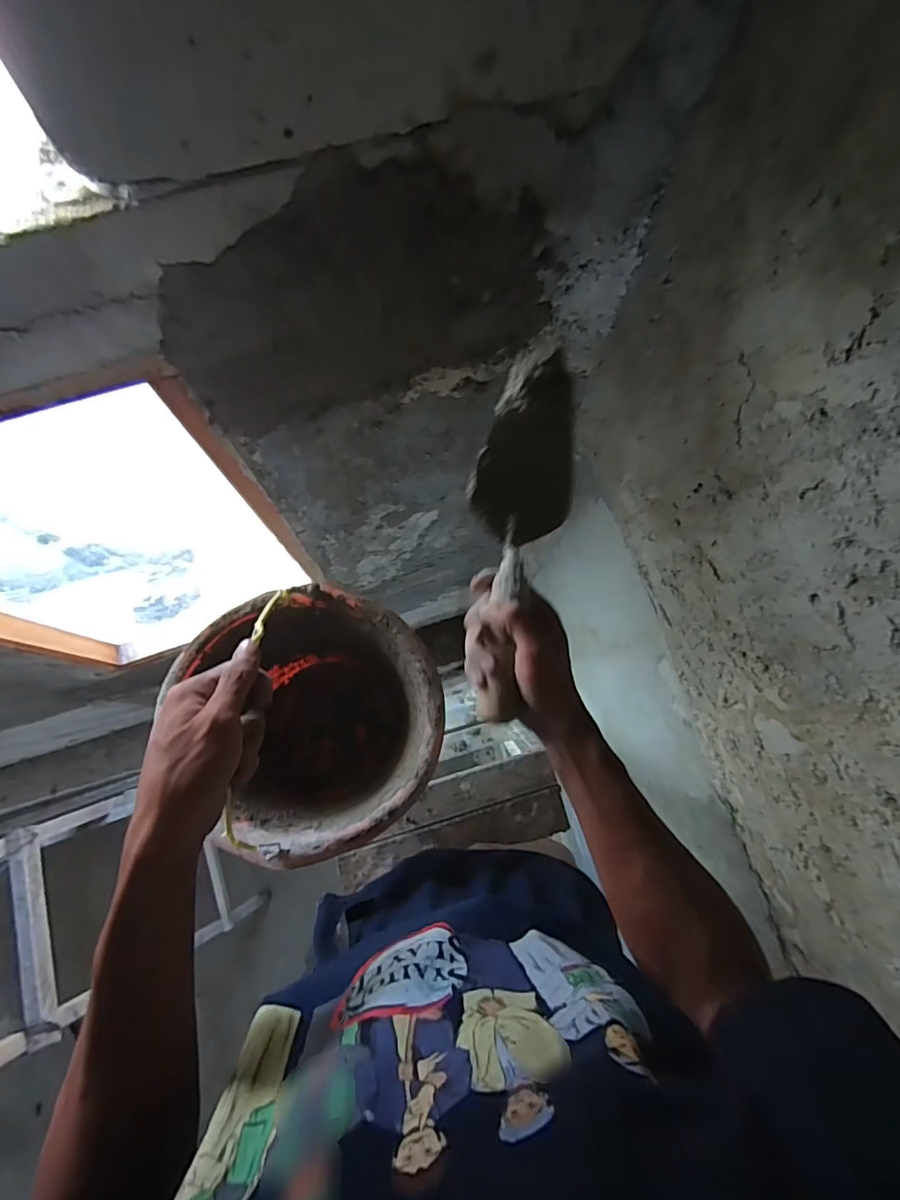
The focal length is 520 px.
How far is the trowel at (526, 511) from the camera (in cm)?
43.6
